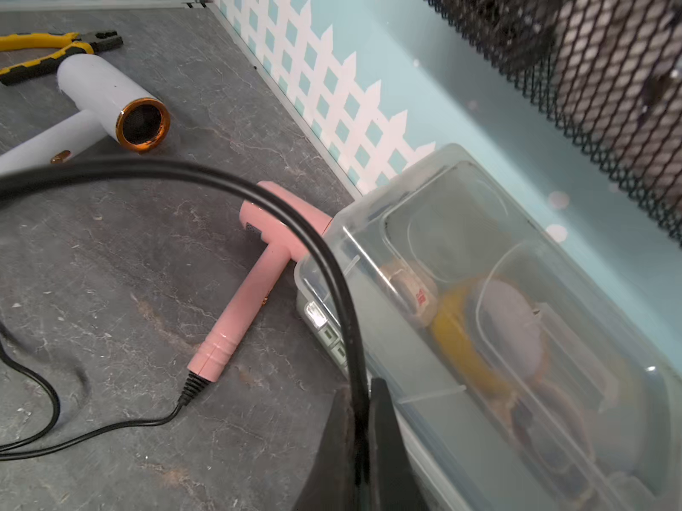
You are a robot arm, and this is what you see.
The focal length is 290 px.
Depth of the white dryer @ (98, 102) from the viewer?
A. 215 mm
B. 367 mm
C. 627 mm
B
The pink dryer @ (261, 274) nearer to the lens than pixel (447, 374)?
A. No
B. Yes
A
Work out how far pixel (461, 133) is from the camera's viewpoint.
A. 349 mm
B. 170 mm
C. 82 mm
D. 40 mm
A
